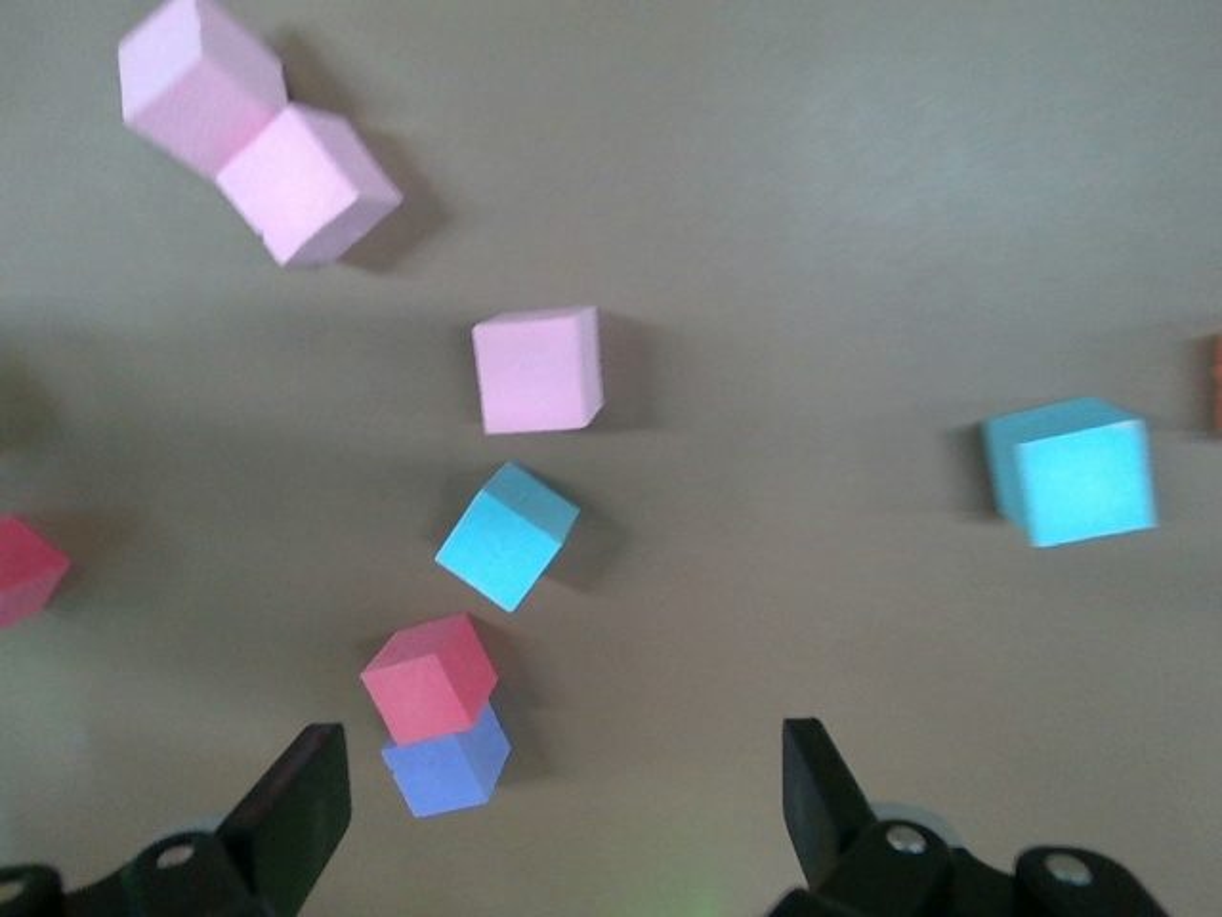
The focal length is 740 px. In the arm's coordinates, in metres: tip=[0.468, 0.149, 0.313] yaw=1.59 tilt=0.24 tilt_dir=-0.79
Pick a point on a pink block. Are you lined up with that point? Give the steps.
Pink block: at (537, 358)
Going straight down, the gripper lands at: (679, 418)
Offset right in the picture: about -0.075 m
Offset up in the picture: about 0.044 m
Picture right, in the arm's axes = (cos(yaw), sin(yaw)) = (cos(1.59), sin(1.59)) = (-0.019, 1.000)
Picture up, in the arm's axes = (-sin(yaw), cos(yaw)) = (-1.000, -0.019)
Move = offset right * picture right + offset up * picture up = -0.075 * (-0.019, 1.000) + 0.044 * (-1.000, -0.019) = (-0.043, -0.076) m
New position = tip + move = (0.468, 0.149) + (-0.043, -0.076) = (0.425, 0.073) m
Length of the move = sqrt((-0.043)^2 + (-0.076)^2) = 0.087 m
Lined up (within 0.02 m)? 0.087 >= 0.02, so no
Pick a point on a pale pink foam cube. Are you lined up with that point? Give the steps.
Pale pink foam cube: at (308, 186)
Going straight down, the gripper lands at: (679, 418)
Offset right in the picture: about -0.201 m
Offset up in the picture: about 0.138 m
Picture right, in the arm's axes = (cos(yaw), sin(yaw)) = (cos(1.59), sin(1.59)) = (-0.019, 1.000)
Picture up, in the arm's axes = (-sin(yaw), cos(yaw)) = (-1.000, -0.019)
Move = offset right * picture right + offset up * picture up = -0.201 * (-0.019, 1.000) + 0.138 * (-1.000, -0.019) = (-0.134, -0.204) m
New position = tip + move = (0.468, 0.149) + (-0.134, -0.204) = (0.334, -0.055) m
Length of the move = sqrt((-0.134)^2 + (-0.204)^2) = 0.244 m
Lined up (within 0.02 m)? 0.244 >= 0.02, so no
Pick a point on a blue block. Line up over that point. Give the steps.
Blue block: at (1066, 459)
Going straight down, the gripper lands at: (679, 418)
Offset right in the picture: about 0.207 m
Offset up in the picture: about -0.005 m
Picture right, in the arm's axes = (cos(yaw), sin(yaw)) = (cos(1.59), sin(1.59)) = (-0.019, 1.000)
Picture up, in the arm's axes = (-sin(yaw), cos(yaw)) = (-1.000, -0.019)
Move = offset right * picture right + offset up * picture up = 0.207 * (-0.019, 1.000) + (-0.005) * (-1.000, -0.019) = (0.001, 0.207) m
New position = tip + move = (0.468, 0.149) + (0.001, 0.207) = (0.469, 0.356) m
Length of the move = sqrt(0.001^2 + 0.207^2) = 0.207 m
Lined up before the move (within 0.02 m)? 0.207 >= 0.02, so no
